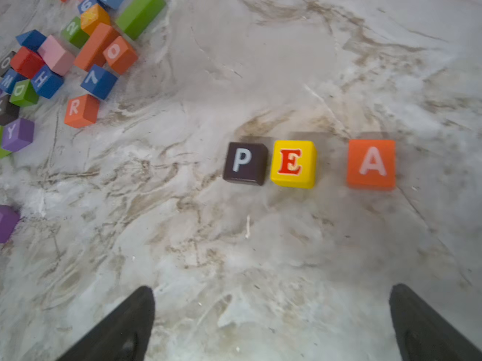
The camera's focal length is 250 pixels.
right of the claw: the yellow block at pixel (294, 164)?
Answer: Yes
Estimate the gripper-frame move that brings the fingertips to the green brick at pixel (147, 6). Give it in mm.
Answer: left: 151, up: 108, forward: 271
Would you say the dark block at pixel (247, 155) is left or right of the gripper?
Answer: left
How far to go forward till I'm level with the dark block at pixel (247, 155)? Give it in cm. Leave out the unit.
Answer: 11.0
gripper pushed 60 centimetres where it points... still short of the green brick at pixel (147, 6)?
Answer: No
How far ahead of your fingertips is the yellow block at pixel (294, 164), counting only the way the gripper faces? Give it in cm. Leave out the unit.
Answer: 9.1
